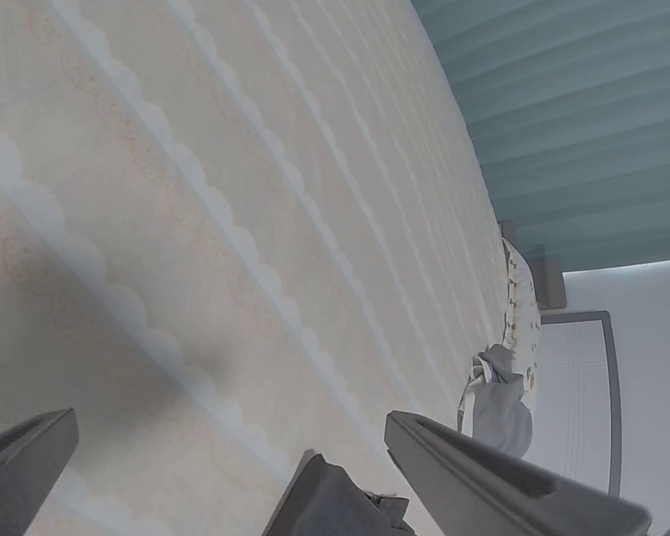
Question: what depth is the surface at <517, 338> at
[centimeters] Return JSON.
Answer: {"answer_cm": 111.6}

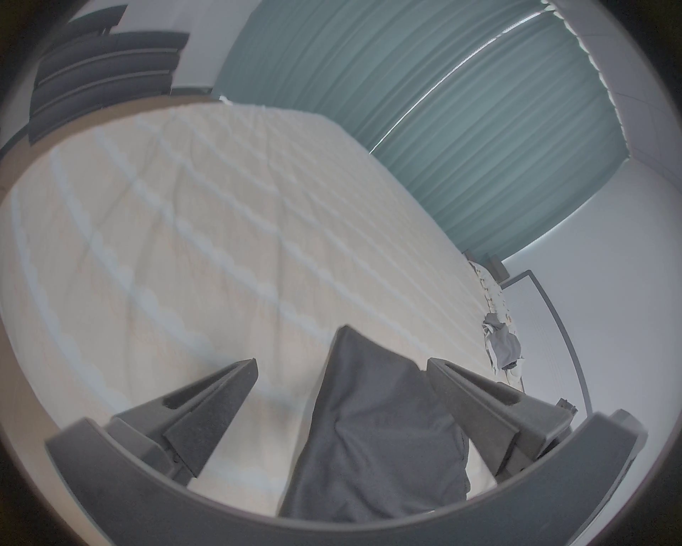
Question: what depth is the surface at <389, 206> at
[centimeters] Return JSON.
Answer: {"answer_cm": 61.4}

